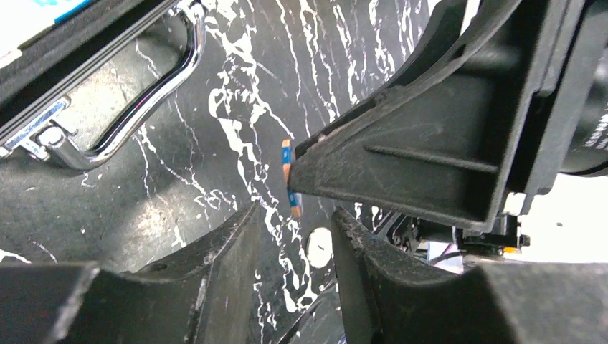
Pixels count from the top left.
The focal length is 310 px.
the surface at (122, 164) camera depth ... 17.5 cm
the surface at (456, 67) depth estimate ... 10.9 cm
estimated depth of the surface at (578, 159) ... 13.3 cm
